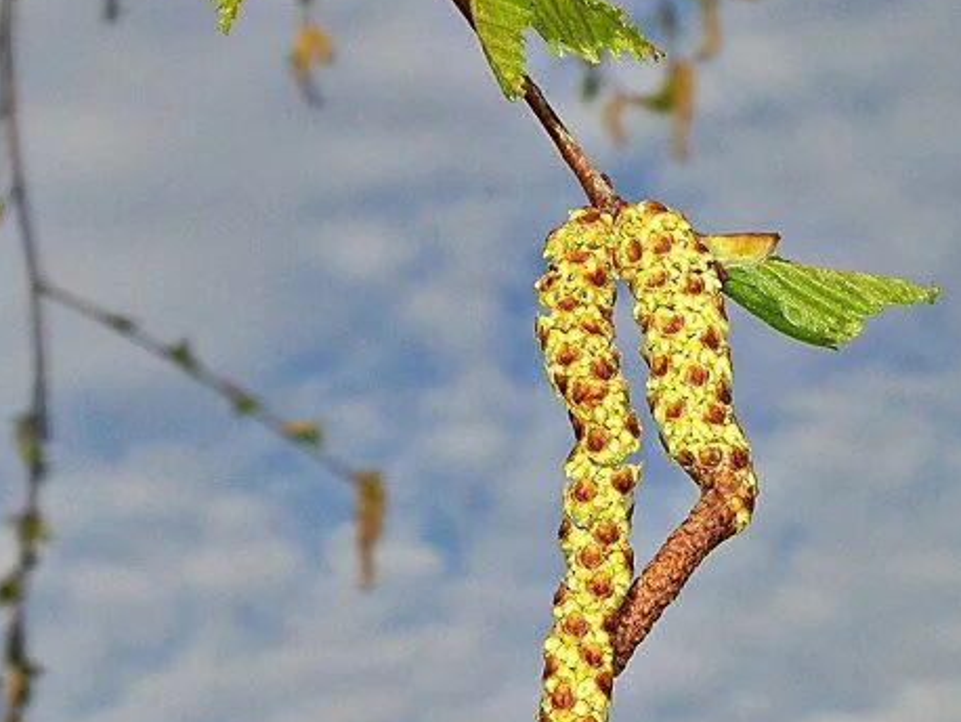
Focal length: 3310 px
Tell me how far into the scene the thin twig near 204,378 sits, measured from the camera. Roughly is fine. Approximately 544 mm.
